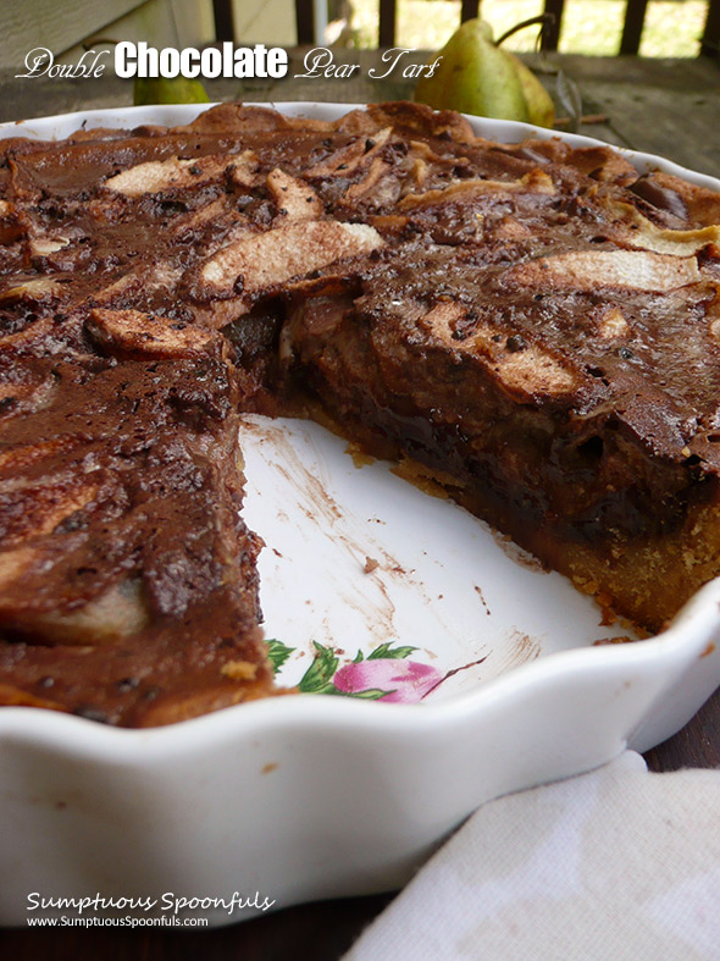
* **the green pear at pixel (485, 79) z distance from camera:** 720 millimeters
